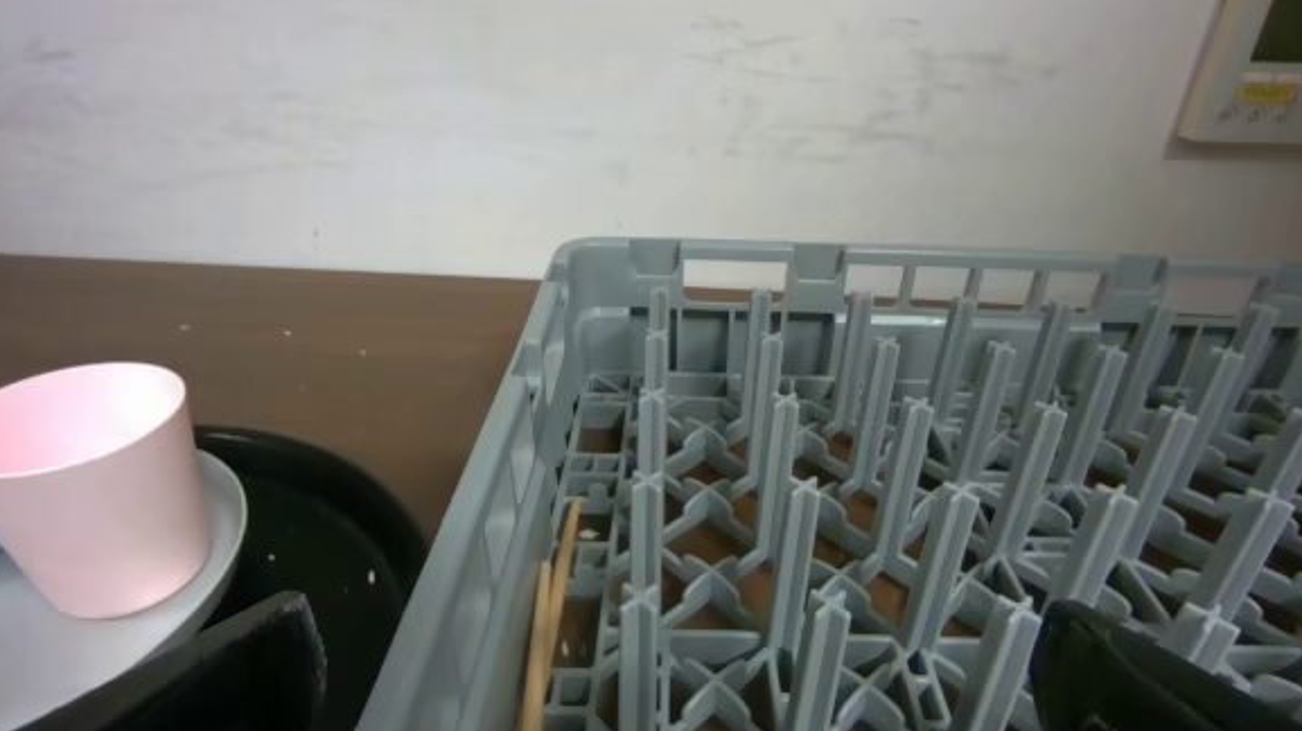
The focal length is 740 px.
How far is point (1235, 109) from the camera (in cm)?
52.5
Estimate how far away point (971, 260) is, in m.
0.428
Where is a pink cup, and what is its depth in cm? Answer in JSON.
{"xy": [102, 501], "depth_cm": 26.2}
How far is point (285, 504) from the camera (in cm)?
35.9
